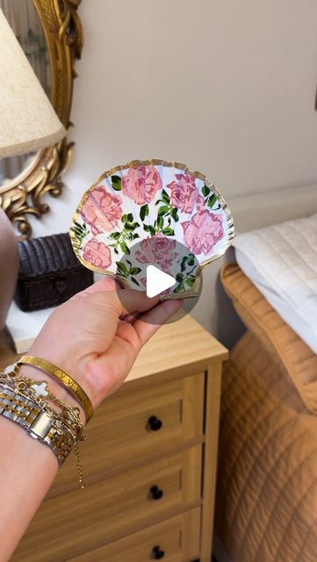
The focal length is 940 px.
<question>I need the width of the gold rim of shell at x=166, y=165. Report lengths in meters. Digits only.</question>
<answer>0.122</answer>
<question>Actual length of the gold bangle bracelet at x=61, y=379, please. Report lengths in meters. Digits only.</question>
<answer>0.061</answer>
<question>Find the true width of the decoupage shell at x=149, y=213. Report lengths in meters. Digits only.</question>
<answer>0.121</answer>
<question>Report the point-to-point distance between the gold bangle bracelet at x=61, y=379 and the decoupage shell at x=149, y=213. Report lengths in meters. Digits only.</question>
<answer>0.167</answer>
